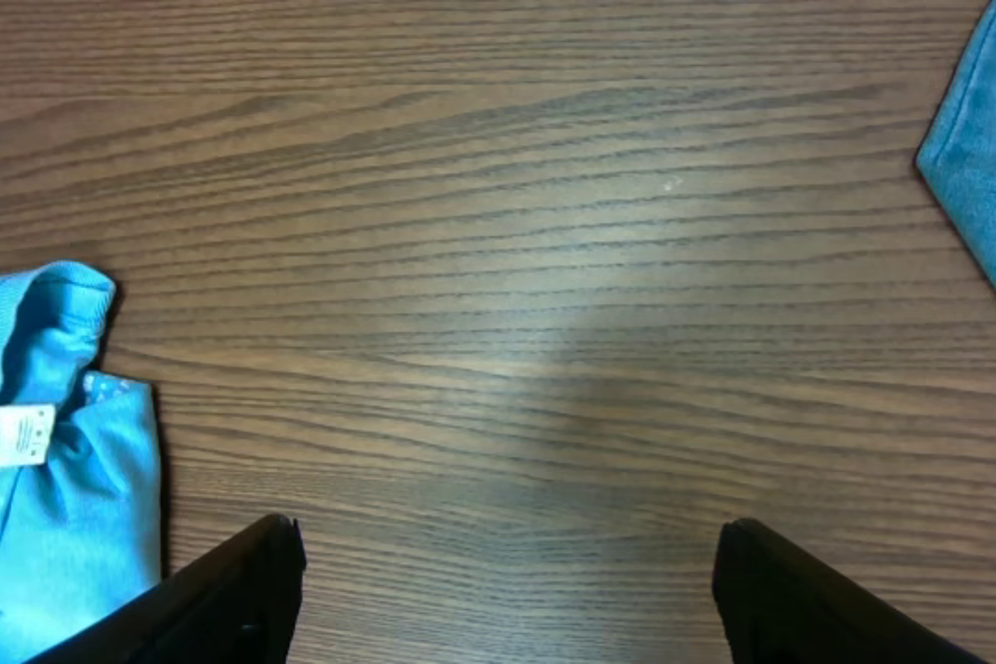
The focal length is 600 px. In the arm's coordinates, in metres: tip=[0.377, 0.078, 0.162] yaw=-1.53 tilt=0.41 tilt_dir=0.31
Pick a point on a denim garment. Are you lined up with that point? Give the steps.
Denim garment: pixel (39, 532)
Going straight down, the gripper lands at: (554, 396)
Gap right in the image ≈ -0.229 m
Gap up in the image ≈ -0.062 m
Image right, in the arm's axes = (cos(yaw), sin(yaw)) = (cos(-1.53), sin(-1.53)) = (0.041, -0.999)
Image up, in the arm's axes = (-sin(yaw), cos(yaw)) = (0.999, 0.041)
Move = gap right × image right + gap up × image up = -0.229 × (0.041, -0.999) + (-0.062) × (0.999, 0.041) = (-0.071, 0.226) m
New position = tip + move = (0.377, 0.078) + (-0.071, 0.226) = (0.306, 0.304) m
Length of the move = √((-0.071)² + 0.226²) = 0.237 m
Lined up (within 0.02 m)? 0.237 ≥ 0.02, so no
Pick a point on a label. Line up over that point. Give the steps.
Label: pixel (19, 423)
Going straight down, the gripper lands at: (554, 396)
Gap right in the image ≈ -0.234 m
Gap up in the image ≈ -0.012 m
Image right, in the arm's axes = (cos(yaw), sin(yaw)) = (cos(-1.53), sin(-1.53)) = (0.041, -0.999)
Image up, in the arm's axes = (-sin(yaw), cos(yaw)) = (0.999, 0.041)
Move = gap right × image right + gap up × image up = -0.234 × (0.041, -0.999) + (-0.012) × (0.999, 0.041) = (-0.022, 0.233) m
New position = tip + move = (0.377, 0.078) + (-0.022, 0.233) = (0.355, 0.311) m
Length of the move = √((-0.022)² + 0.233²) = 0.234 m
Already lined up (within 0.02 m)? 0.234 ≥ 0.02, so no
